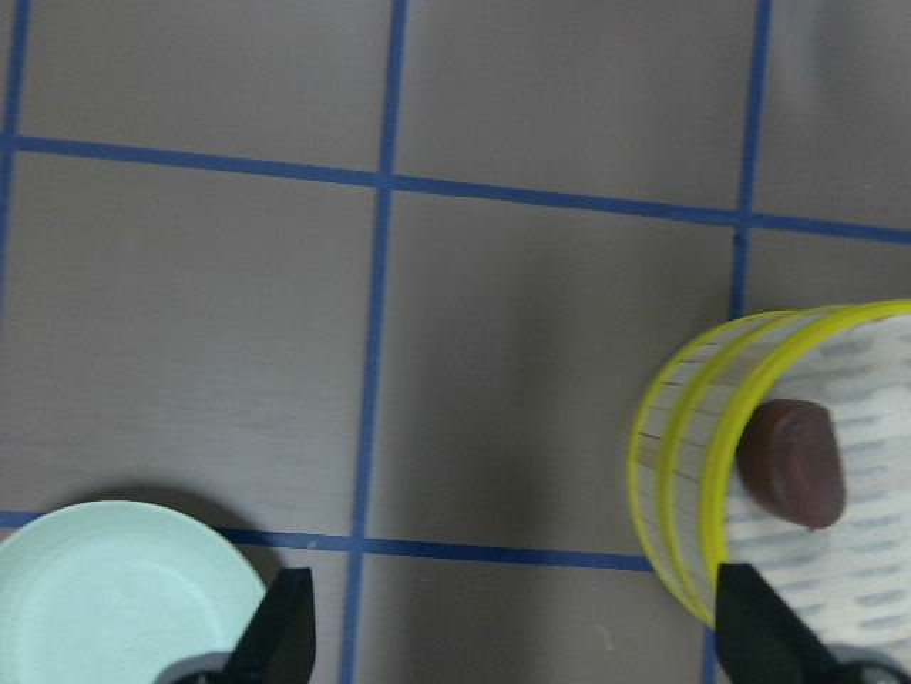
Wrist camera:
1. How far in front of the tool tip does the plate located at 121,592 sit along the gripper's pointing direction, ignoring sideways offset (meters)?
In the pointing direction, the distance still to close between the jaws and the plate located at 121,592 is 0.248 meters.
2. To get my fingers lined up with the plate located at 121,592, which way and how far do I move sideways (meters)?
The arm's lateral step to align the jaws with the plate located at 121,592 is 0.228 meters left.
